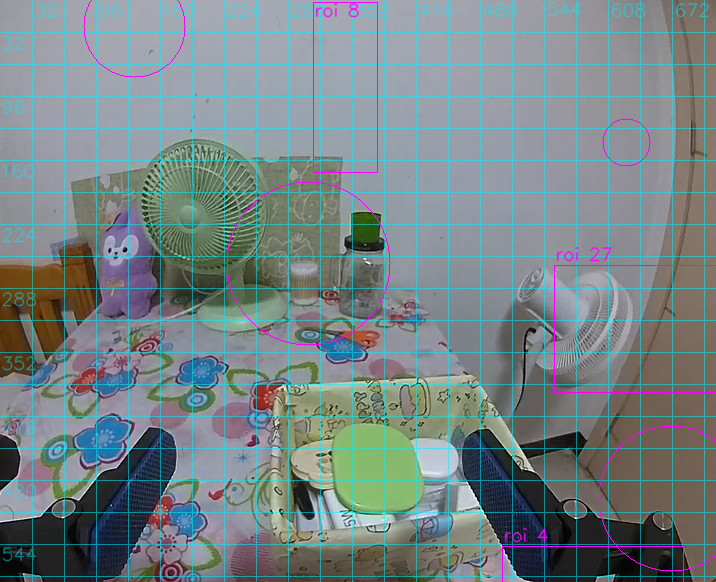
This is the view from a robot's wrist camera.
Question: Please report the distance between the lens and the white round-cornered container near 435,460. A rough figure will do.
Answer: 29 cm

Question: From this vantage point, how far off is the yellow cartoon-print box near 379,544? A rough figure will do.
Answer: 18 cm

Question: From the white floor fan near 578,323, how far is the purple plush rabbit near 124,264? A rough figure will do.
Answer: 95 cm

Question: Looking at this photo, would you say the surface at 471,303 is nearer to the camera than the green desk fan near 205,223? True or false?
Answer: false

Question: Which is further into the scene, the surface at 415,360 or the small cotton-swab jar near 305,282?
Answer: the small cotton-swab jar near 305,282

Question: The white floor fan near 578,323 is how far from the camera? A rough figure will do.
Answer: 69 cm

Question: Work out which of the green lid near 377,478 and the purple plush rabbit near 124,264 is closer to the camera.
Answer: the green lid

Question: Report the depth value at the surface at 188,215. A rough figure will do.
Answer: 46 cm

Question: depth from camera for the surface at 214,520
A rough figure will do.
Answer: 26 cm

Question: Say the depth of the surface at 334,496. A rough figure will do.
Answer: 25 cm

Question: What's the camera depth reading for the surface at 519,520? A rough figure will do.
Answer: 7 cm

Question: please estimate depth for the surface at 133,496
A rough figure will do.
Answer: 7 cm

